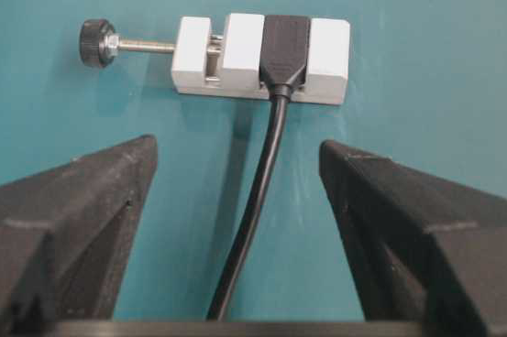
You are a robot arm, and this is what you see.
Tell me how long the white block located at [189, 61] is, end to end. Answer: 1.1 in or so.
